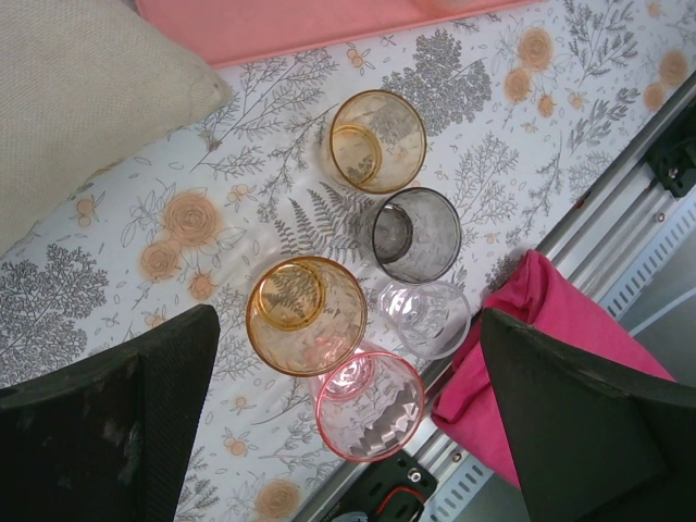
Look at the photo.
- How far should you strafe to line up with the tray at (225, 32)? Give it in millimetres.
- Left: 99mm
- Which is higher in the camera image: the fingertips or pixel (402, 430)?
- The fingertips
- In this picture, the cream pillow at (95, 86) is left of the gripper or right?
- Left
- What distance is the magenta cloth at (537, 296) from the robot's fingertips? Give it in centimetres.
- 30.4cm
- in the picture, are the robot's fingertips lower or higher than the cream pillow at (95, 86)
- Lower
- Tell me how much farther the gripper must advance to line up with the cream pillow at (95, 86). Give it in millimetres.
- 137mm
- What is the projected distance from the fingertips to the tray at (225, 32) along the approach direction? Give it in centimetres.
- 27.4cm
